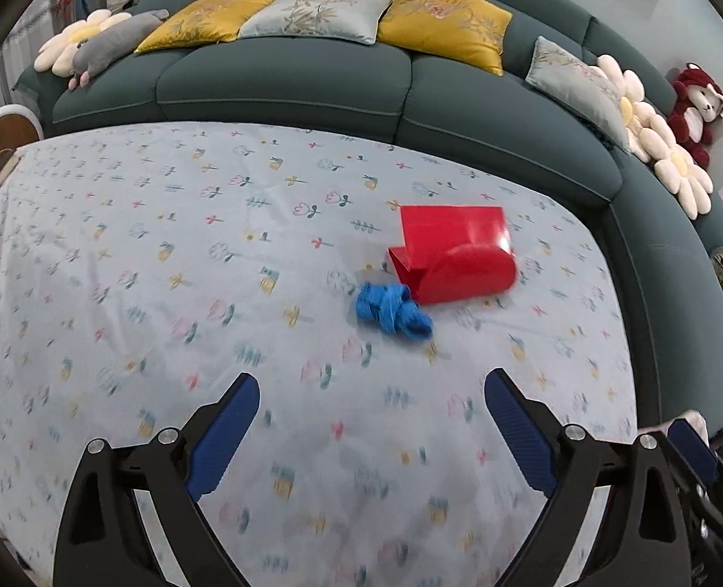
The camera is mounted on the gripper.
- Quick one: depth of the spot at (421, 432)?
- I'd estimate 168 millimetres.
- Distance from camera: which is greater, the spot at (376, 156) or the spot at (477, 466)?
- The spot at (376, 156) is further.
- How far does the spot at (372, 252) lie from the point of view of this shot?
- Looks like 228 millimetres.
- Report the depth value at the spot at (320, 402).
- Looks like 170 millimetres.
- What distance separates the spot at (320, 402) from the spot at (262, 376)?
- About 39 millimetres, straight-line.
